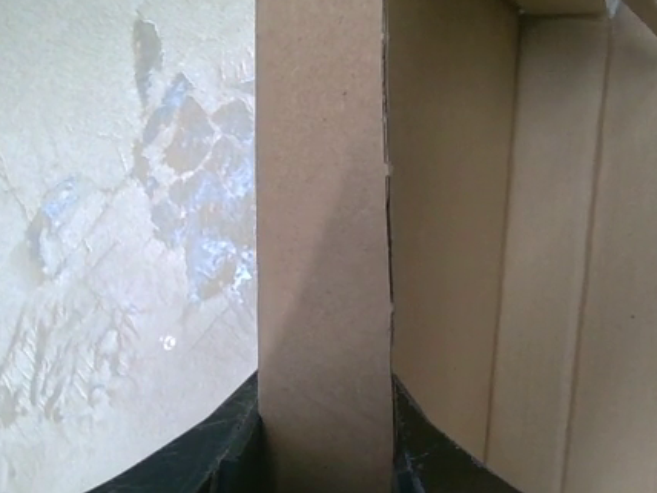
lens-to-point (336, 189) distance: 3.8 inches
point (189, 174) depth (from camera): 9.8 inches
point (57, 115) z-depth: 10.6 inches
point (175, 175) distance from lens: 9.9 inches
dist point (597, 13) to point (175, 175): 6.6 inches
